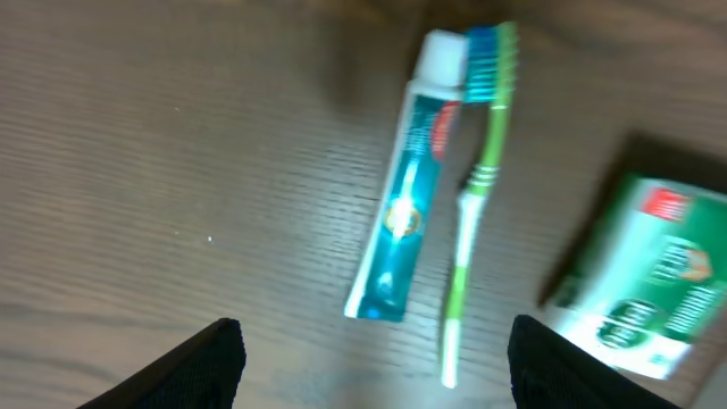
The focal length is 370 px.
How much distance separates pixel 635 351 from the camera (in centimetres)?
16.6

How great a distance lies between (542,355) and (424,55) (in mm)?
115

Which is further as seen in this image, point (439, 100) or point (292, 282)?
point (292, 282)

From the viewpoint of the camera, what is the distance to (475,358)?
0.693 feet

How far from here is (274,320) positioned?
0.216m

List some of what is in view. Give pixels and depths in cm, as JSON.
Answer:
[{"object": "toothpaste", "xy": [409, 193], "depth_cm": 16.0}]

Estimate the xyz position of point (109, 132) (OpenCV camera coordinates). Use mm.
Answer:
(-130, -37, 185)

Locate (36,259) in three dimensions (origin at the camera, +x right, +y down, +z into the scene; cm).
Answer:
(-19.6, 3.2, 21.8)

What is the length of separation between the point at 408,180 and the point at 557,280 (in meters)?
0.100

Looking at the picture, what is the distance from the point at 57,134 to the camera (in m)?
0.188

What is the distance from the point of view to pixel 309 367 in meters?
0.226

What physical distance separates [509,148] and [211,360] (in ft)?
0.480

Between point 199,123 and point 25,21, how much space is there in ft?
0.293

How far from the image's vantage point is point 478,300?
19.8 cm

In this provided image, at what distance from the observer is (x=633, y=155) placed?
164mm

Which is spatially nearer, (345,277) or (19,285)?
(345,277)

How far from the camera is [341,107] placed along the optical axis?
0.169 metres

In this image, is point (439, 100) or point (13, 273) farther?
point (13, 273)
